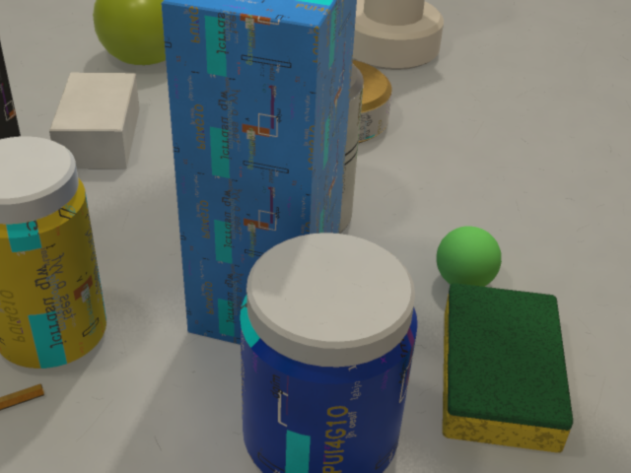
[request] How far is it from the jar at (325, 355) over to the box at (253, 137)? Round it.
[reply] 0.11 meters
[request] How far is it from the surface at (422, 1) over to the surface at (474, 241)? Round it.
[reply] 0.31 meters
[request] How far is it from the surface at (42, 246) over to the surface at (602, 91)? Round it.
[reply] 0.52 meters
